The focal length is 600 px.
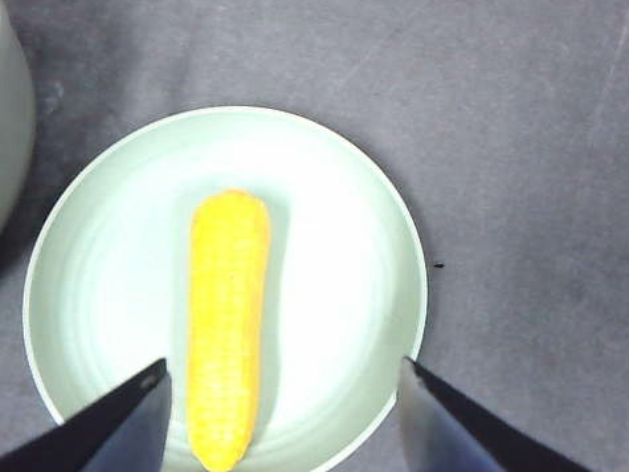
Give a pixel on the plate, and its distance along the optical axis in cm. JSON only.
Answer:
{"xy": [103, 192], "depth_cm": 31.6}

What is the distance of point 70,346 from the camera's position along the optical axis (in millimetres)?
296

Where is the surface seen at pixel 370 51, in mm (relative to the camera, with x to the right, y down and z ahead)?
(33, -110, 363)

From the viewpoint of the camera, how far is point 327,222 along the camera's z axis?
0.323 meters

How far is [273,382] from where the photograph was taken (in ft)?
0.975

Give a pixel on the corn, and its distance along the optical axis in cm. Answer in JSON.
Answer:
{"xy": [225, 328], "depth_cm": 27.0}

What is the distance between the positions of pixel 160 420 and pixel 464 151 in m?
0.265

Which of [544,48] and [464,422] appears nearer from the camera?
[464,422]

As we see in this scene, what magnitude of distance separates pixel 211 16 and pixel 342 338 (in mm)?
215

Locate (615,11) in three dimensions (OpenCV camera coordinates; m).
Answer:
(0.177, -0.133, 0.369)

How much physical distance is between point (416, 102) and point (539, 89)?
7.0 centimetres

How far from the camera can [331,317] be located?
30.8cm

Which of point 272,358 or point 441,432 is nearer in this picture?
point 441,432

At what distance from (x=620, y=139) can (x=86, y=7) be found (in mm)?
325

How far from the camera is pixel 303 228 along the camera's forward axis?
32.3cm

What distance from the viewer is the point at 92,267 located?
0.312 meters

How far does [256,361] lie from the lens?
27.8 centimetres

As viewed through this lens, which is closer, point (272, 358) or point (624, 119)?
point (272, 358)

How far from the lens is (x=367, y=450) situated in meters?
0.290
